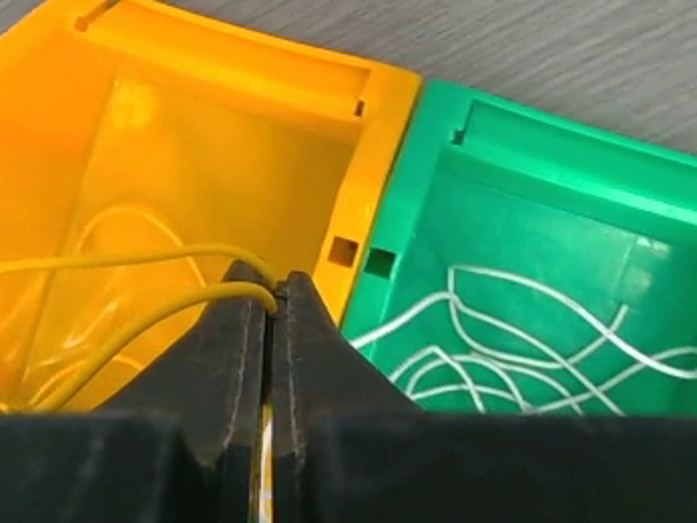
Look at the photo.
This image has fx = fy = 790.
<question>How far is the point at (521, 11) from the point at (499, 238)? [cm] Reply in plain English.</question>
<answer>Straight-line distance, the point at (521, 11) to the point at (499, 238): 7.9 cm.</answer>
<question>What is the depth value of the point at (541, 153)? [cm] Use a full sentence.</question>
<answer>In this image, the depth of the point at (541, 153) is roughly 23.2 cm.</answer>
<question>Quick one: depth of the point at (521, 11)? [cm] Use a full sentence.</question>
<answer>Looking through the camera, the point at (521, 11) is about 27.2 cm away.</answer>
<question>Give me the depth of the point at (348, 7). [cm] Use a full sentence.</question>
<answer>Relative to the camera, the point at (348, 7) sits at a depth of 27.5 cm.</answer>
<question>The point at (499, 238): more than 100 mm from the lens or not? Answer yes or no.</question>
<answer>yes</answer>
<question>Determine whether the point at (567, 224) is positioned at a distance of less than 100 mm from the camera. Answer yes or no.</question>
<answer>no</answer>
